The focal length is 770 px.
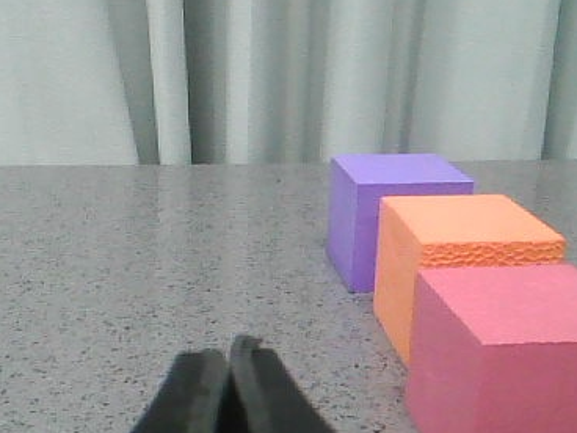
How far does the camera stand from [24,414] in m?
0.288

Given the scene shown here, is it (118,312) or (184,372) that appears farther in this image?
(118,312)

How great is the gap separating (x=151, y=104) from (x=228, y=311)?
1.014 feet

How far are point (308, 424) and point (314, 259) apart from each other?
0.358 metres

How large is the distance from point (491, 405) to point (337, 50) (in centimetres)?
45.0

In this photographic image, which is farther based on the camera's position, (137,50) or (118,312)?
(137,50)

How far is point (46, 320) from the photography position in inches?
14.27

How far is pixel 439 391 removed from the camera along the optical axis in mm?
270

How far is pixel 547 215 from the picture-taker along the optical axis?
543mm

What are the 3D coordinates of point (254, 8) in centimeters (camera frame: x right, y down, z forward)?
(-2.7, -16.5, 61.2)

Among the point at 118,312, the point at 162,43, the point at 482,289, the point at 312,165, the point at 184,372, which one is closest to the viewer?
the point at 184,372

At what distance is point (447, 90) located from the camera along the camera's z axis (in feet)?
2.234

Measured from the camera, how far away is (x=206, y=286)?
40.8 cm

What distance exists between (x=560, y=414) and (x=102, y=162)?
0.471 m

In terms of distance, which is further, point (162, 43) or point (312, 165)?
point (312, 165)

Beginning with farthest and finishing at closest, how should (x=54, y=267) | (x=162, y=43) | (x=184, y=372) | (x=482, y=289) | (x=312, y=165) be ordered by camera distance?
(x=312, y=165) → (x=162, y=43) → (x=54, y=267) → (x=482, y=289) → (x=184, y=372)

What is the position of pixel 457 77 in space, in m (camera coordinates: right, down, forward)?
(0.143, -0.118, 0.674)

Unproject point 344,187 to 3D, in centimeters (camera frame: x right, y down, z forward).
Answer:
(3.0, -1.6, 42.0)

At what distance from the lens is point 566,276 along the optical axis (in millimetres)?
285

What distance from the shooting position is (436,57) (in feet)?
2.223

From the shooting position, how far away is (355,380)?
324 millimetres

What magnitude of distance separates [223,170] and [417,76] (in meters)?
0.197

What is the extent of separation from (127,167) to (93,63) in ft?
0.291
